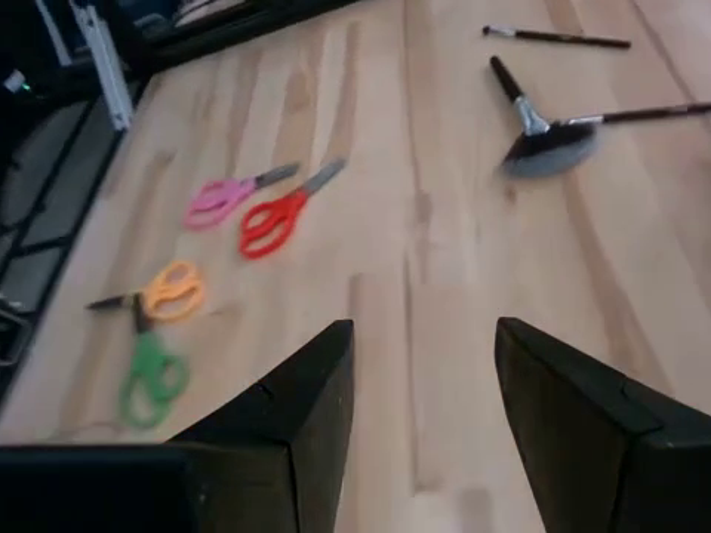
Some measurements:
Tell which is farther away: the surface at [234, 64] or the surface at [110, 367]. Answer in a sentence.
It would be the surface at [234, 64].
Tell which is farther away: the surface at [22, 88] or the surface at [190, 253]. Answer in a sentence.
It would be the surface at [22, 88].
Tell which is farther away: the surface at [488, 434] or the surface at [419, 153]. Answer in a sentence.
It would be the surface at [419, 153].
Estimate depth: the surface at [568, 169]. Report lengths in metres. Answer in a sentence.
That's 0.340 m.
